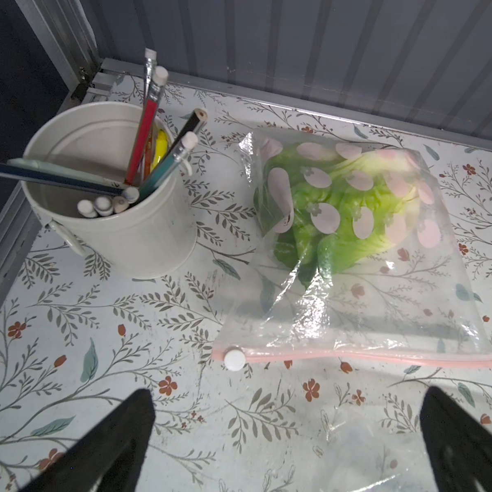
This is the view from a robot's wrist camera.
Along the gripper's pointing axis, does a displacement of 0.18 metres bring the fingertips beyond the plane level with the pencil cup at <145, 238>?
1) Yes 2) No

1) Yes

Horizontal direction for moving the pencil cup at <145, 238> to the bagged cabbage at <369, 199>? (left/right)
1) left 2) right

2) right

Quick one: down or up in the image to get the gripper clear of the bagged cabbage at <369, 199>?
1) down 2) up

1) down

